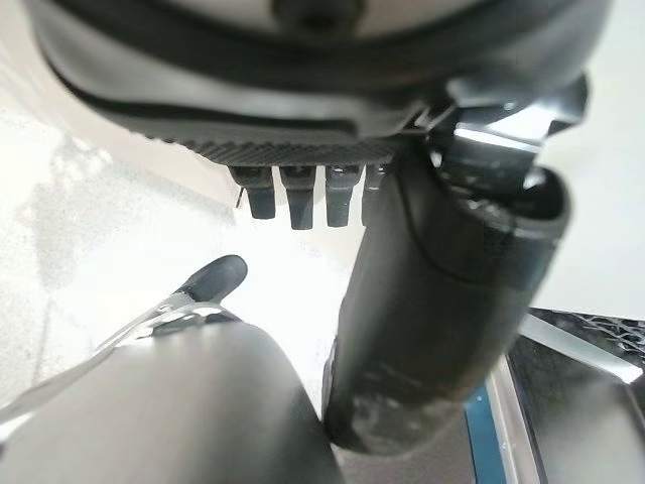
### depth from camera for the spot at pixel (x=52, y=318)
Roughly 20.7 in from the viewpoint.

### the camera and the spot at pixel (x=61, y=375) less than 7 in apart? Yes or no?
Yes

### Compare the spot at pixel (x=309, y=176) with the spot at pixel (x=109, y=191): which one is closer to the camera?
It looks like the spot at pixel (x=309, y=176) is nearer.

### I need to know which of the spot at pixel (x=233, y=292) and the spot at pixel (x=224, y=392) is farther from the camera.
The spot at pixel (x=233, y=292) is more distant.

### distance from camera to the spot at pixel (x=620, y=336)?
About 26.9 in from the camera.

### I need the actual distance from the spot at pixel (x=61, y=375) to the spot at pixel (x=233, y=292), not the on-screen one.
Roughly 22.2 in.

